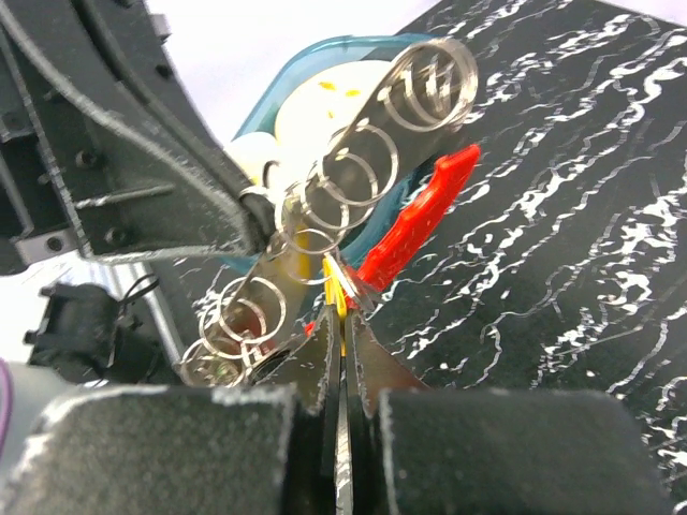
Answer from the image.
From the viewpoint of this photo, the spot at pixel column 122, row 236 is 164 mm away.
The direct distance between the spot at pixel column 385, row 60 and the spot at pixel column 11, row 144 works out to 519 mm.
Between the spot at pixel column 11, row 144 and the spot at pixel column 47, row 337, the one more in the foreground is the spot at pixel column 11, row 144.
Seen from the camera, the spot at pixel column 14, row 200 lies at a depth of 156 mm.
